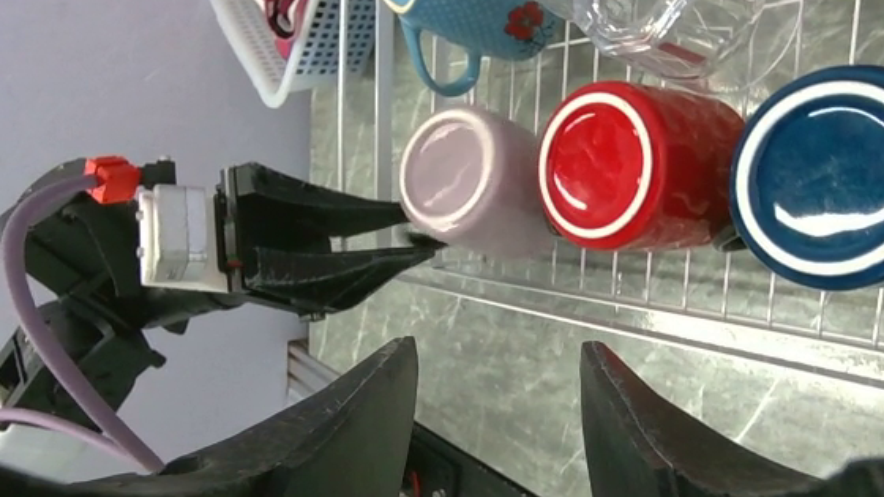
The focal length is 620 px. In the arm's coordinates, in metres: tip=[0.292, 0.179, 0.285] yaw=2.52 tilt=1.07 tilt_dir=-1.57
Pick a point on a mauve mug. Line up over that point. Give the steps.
Mauve mug: at (468, 168)
Going straight down, the gripper lands at: (882, 282)
Gap right in the picture ≈ -0.183 m
Gap up in the picture ≈ 0.065 m
Picture right, in the arm's axes = (cos(yaw), sin(yaw)) = (cos(2.52), sin(2.52)) = (-0.813, 0.582)
Picture up, in the arm's axes = (-sin(yaw), cos(yaw)) = (-0.582, -0.813)
Move = gap right × picture right + gap up × picture up = -0.183 × (-0.813, 0.582) + 0.065 × (-0.582, -0.813) = (0.111, -0.159) m
Goal = tip + move = (0.292, 0.179) + (0.111, -0.159) = (0.403, 0.020) m
Length of the move = √(0.111² + (-0.159)²) = 0.194 m
Lined up already (within 0.02 m)? 0.194 ≥ 0.02, so no
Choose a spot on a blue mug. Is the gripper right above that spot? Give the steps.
Blue mug: at (854, 164)
Going straight down, the gripper lands at: (882, 282)
Gap right in the picture ≈ 0.029 m, after correcting for the viewing angle (in raw pixels, the point is left of the landing spot)
Gap up in the picture ≈ 0.053 m
Picture right, in the arm's axes = (cos(yaw), sin(yaw)) = (cos(2.52), sin(2.52)) = (-0.813, 0.582)
Picture up, in the arm's axes = (-sin(yaw), cos(yaw)) = (-0.582, -0.813)
Move = gap right × picture right + gap up × picture up = 0.029 × (-0.813, 0.582) + 0.053 × (-0.582, -0.813) = (-0.054, -0.026) m
Goal = tip + move = (0.292, 0.179) + (-0.054, -0.026) = (0.238, 0.153) m
Length of the move = √((-0.054)² + (-0.026)²) = 0.060 m
Lined up (within 0.02 m)? 0.060 ≥ 0.02, so no
